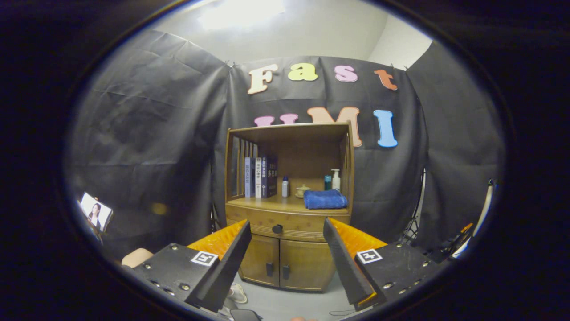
Q1. Is the camera more than 1400mm away from the worktop near 271,204?
(a) No (b) Yes
A1. a

Q2. Is the camera more than 600mm away from pixel 234,74?
(a) Yes (b) No
A2. a

Q3. Is the camera more than 330mm away from pixel 169,185?
(a) No (b) Yes
A3. b

Q4. Is the camera more than 440mm away from pixel 407,202?
(a) Yes (b) No
A4. a

Q5. Is the camera more than 600mm away from pixel 367,101?
(a) No (b) Yes
A5. b

